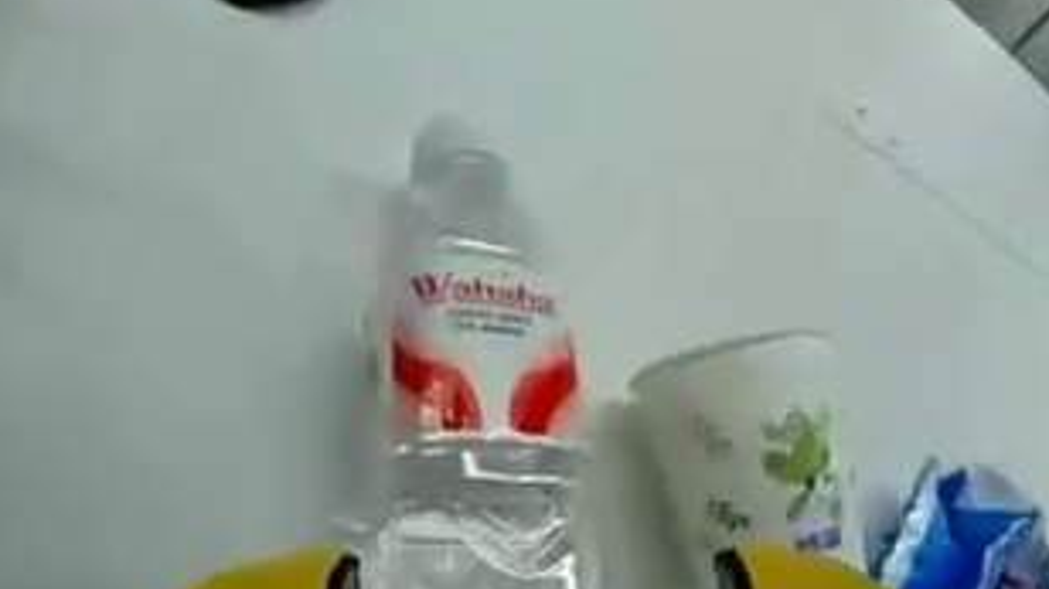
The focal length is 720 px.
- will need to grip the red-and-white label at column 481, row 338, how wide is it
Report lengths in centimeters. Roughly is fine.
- 4 centimeters.
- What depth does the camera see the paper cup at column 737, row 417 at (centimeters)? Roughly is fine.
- 20 centimeters.
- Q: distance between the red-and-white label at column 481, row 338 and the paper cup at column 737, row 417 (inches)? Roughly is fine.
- 3 inches.
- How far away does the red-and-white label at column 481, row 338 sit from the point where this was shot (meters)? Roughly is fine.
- 0.17 meters.
